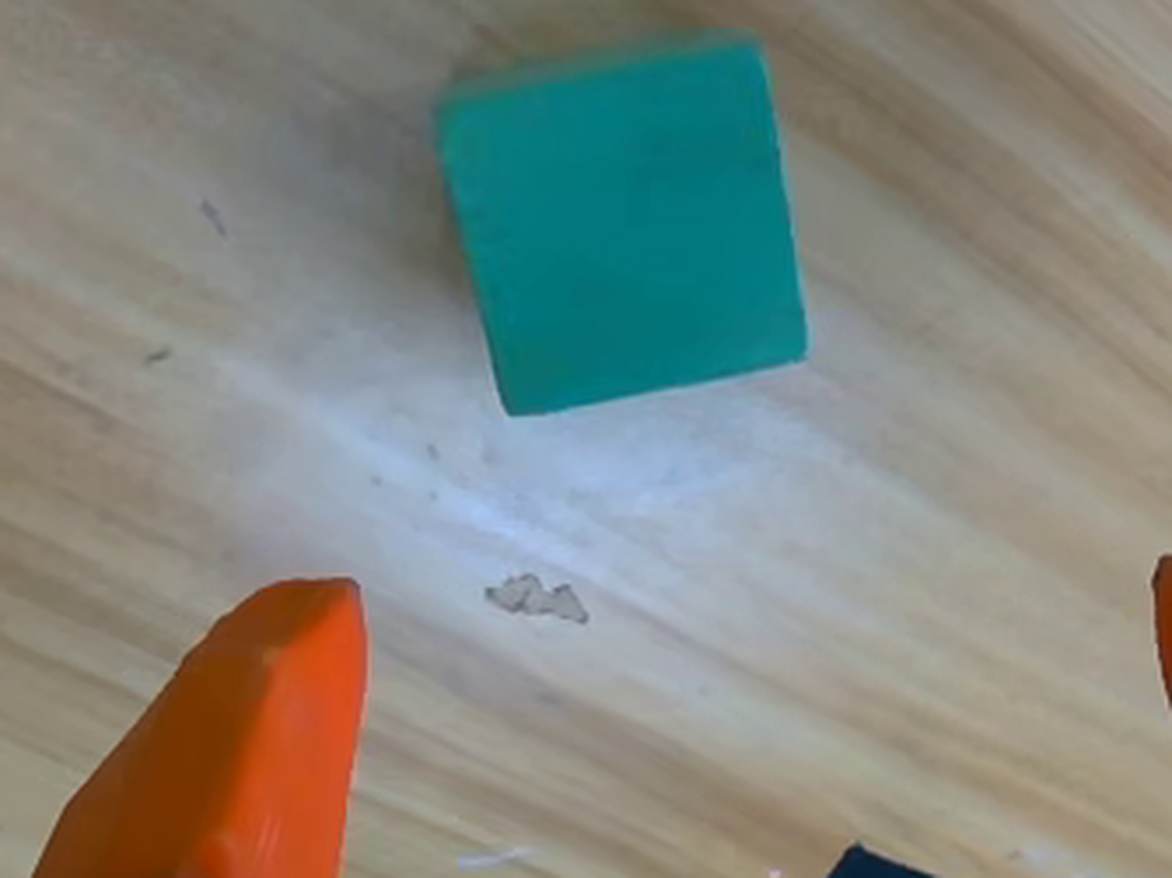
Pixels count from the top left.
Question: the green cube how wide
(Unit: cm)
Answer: 4.0

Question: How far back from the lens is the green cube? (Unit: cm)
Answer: 16.7

